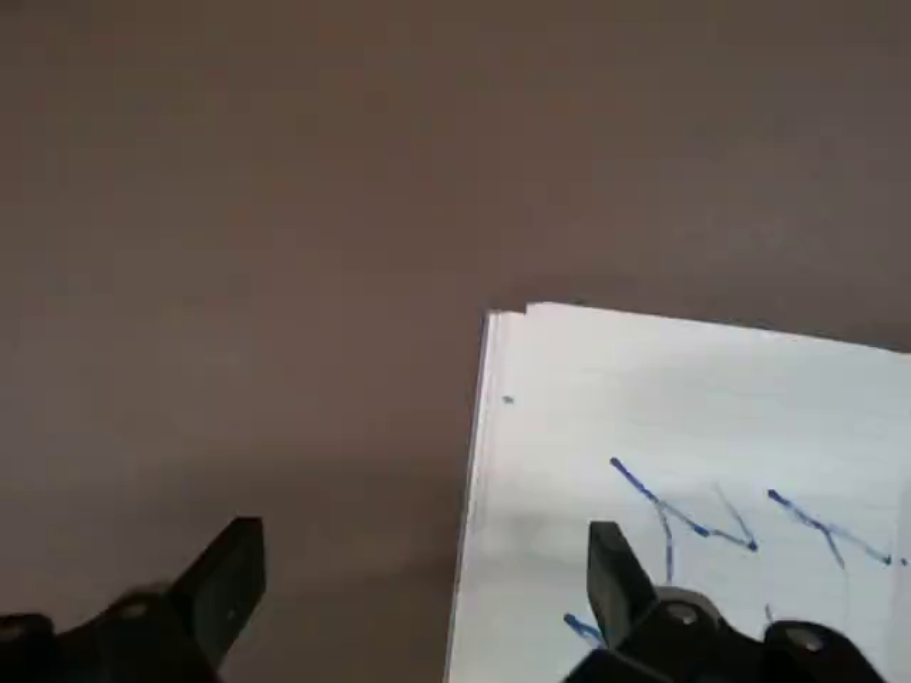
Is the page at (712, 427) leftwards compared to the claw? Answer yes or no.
No
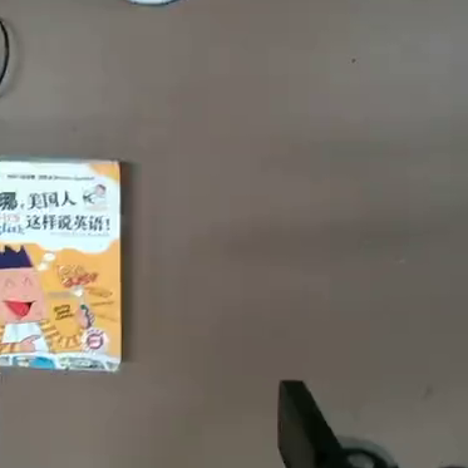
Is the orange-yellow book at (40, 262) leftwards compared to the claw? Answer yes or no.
Yes
